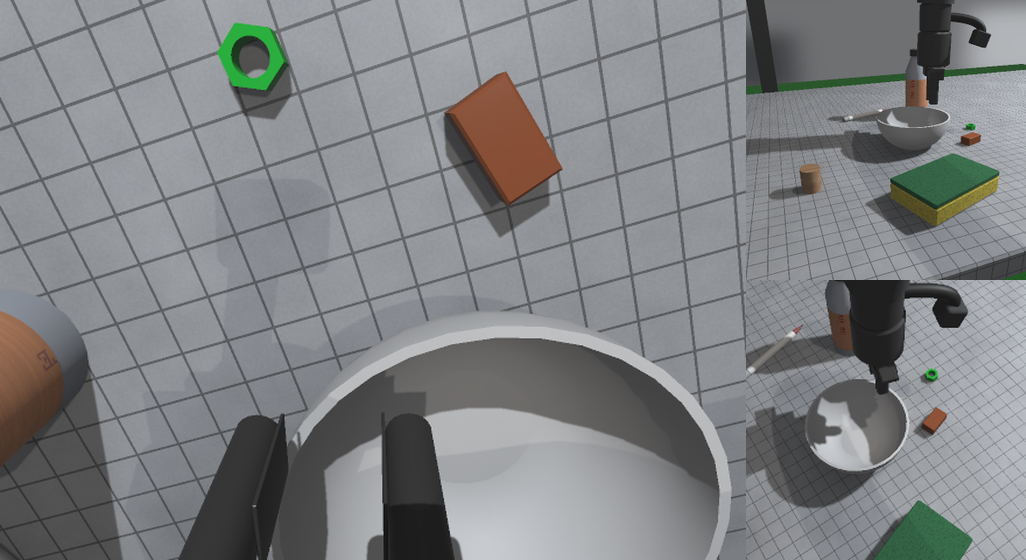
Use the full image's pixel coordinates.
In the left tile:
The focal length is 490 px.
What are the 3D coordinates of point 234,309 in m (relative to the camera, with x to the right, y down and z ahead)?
(-0.047, 0.010, 0.170)

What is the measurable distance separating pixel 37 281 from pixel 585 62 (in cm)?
18.7

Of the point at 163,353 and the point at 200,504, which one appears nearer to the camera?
the point at 163,353

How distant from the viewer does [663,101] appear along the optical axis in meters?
0.147

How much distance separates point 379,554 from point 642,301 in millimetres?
127

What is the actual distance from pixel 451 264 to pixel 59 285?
0.435ft

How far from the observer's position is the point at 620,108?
0.148 metres

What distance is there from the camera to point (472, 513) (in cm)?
18.8

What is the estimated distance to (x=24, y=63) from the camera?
0.145 meters

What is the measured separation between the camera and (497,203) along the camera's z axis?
0.157 metres

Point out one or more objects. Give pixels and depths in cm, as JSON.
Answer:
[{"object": "bowl", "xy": [512, 447], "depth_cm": 18.2}, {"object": "block", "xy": [504, 139], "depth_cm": 13.8}, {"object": "nut", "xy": [233, 54], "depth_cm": 13.8}]

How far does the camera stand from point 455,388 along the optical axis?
0.572 ft

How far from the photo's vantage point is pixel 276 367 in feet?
0.580

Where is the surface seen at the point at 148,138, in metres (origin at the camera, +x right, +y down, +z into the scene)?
(-0.069, -0.043, 0.152)

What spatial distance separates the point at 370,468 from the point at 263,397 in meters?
0.047

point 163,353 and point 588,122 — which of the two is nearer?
point 588,122

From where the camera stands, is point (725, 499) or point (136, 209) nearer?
point (725, 499)

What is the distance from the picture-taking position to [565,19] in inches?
5.52
